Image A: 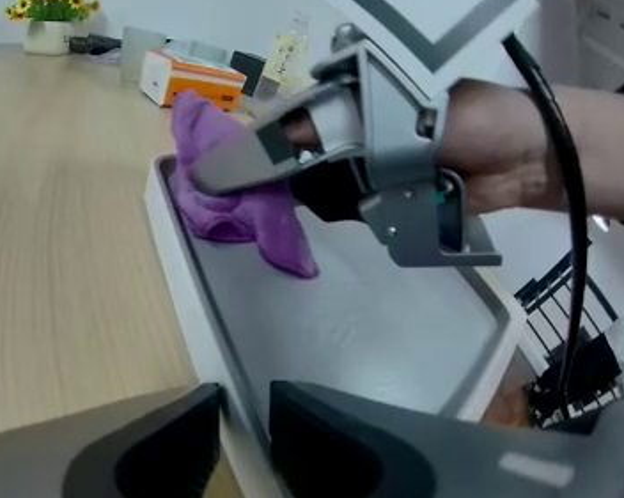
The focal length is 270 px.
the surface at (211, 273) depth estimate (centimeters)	15.0
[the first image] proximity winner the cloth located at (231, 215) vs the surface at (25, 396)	surface at (25, 396)
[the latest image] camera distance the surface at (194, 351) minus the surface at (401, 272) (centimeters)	-17.5
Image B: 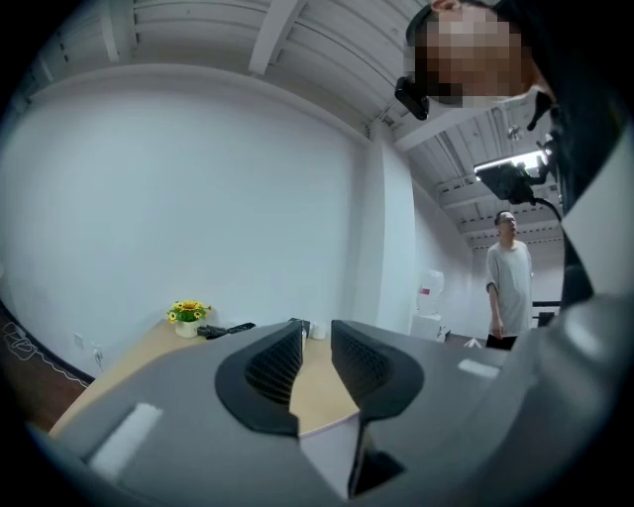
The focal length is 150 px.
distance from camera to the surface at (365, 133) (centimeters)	133.6
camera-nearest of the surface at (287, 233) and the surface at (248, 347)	surface at (248, 347)
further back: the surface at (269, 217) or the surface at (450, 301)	surface at (450, 301)
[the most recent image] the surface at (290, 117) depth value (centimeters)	98.4
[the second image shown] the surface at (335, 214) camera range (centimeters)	118.6
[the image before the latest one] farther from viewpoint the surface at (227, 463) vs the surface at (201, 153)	surface at (201, 153)
